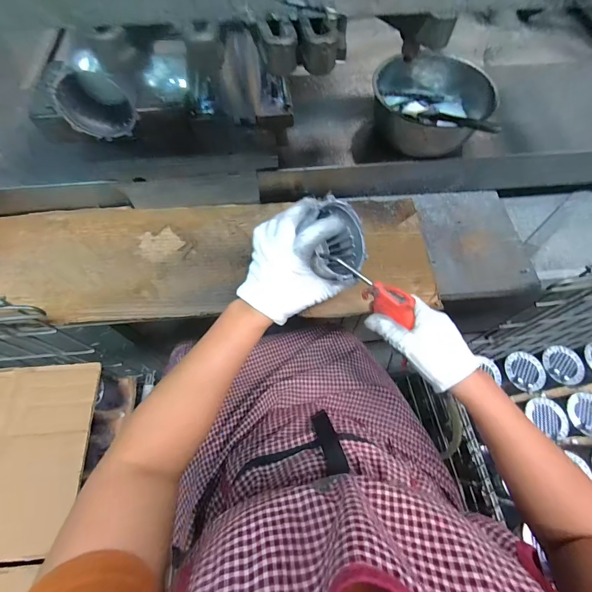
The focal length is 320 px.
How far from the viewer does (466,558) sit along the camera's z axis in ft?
0.72

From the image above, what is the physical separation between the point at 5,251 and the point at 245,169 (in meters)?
0.41

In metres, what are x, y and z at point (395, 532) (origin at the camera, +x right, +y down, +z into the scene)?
(0.073, 0.174, 0.239)

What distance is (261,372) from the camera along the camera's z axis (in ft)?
1.99

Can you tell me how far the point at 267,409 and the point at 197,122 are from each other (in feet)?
1.51

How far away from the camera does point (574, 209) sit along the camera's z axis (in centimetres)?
67.0

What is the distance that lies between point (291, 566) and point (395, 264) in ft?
1.33

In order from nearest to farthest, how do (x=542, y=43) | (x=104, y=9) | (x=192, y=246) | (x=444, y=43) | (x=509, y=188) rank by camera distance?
(x=104, y=9), (x=444, y=43), (x=192, y=246), (x=509, y=188), (x=542, y=43)

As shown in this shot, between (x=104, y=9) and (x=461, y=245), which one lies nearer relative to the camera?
(x=104, y=9)

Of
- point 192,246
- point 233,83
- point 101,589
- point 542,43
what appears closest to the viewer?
point 101,589

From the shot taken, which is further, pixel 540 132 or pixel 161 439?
pixel 540 132

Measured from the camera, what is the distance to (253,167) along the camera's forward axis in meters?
0.52

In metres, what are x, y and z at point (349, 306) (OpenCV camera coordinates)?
(0.078, 0.016, 0.466)

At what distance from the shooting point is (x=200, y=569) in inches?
8.83

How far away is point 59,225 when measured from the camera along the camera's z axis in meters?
0.54

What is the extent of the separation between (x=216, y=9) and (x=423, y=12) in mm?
181

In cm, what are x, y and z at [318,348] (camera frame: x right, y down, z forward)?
(4.5, 10.6, 65.0)

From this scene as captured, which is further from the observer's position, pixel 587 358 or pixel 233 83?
pixel 587 358

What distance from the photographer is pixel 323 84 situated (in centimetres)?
62.7

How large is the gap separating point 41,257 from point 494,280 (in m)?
0.72

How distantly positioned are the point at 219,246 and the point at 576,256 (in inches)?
25.66

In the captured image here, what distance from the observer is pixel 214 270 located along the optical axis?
19.91 inches

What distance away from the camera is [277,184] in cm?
55.6
